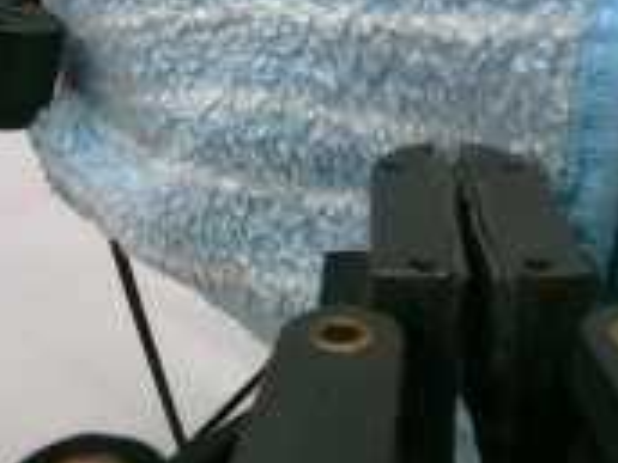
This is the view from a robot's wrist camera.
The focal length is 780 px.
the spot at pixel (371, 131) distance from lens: 131 millimetres
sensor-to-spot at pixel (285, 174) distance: 140 millimetres
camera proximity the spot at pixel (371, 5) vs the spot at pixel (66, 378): the spot at pixel (371, 5)
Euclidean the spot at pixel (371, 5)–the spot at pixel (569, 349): 71 millimetres
